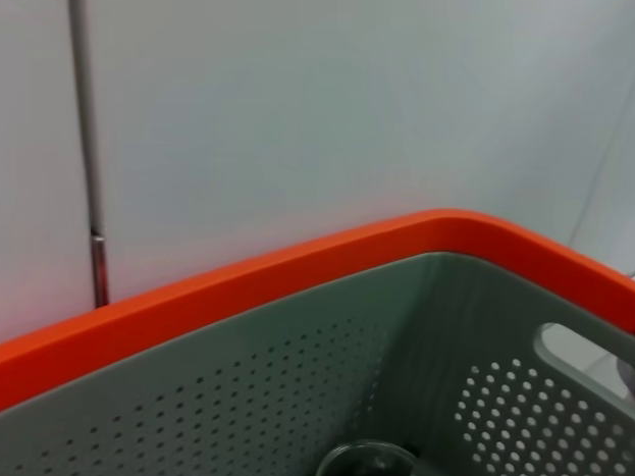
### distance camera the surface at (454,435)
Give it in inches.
Around 16.0 in.

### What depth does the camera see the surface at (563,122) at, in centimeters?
Around 42.0 cm.

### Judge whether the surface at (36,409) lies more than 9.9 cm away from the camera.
Yes.

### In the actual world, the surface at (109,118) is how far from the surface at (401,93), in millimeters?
Around 146 mm.

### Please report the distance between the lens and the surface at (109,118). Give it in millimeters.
Around 220 mm.

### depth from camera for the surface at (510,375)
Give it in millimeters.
Around 366 mm.

